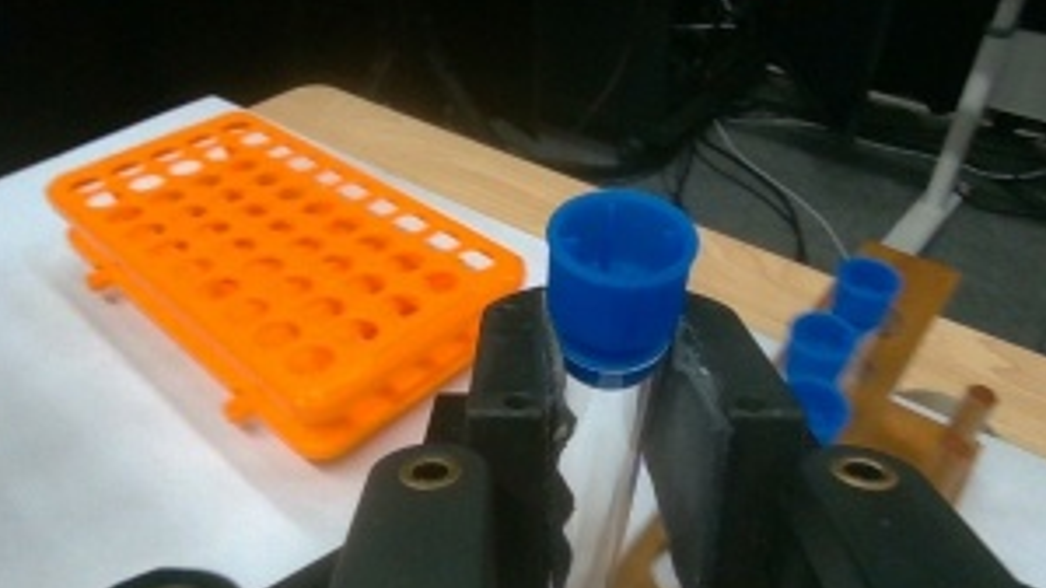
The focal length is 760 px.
> What size is the blue cap at (624, 236) along its longest edge? Use m. Format: JSON
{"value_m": 0.018}
> Determine the physical width of the blue cap at (624, 236). Use m. Format: JSON
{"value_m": 0.012}
> How far does the blue cap at (624, 236) sit from the orange rack at (320, 288)? Use m. Format: JSON
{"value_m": 0.273}
> Please tell me the depth of the blue cap at (624, 236) as seen from the camera. Use m. Format: JSON
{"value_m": 0.073}
